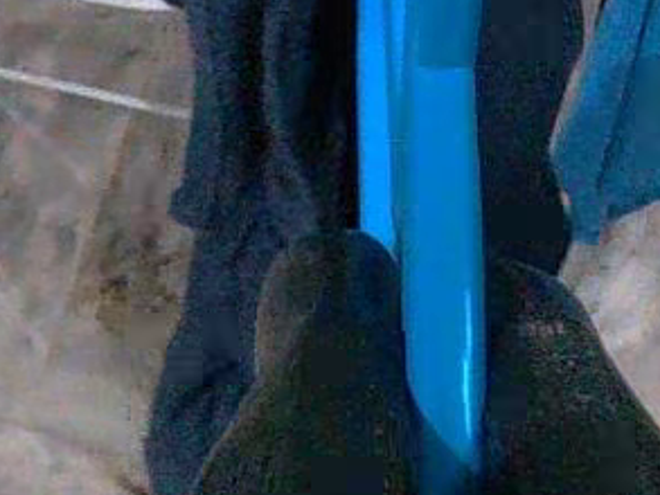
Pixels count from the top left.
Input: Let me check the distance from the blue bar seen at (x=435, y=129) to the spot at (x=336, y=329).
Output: 18 mm
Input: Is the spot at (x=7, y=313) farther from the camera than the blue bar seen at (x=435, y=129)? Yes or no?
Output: yes
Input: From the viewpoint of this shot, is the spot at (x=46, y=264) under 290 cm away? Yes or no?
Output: yes
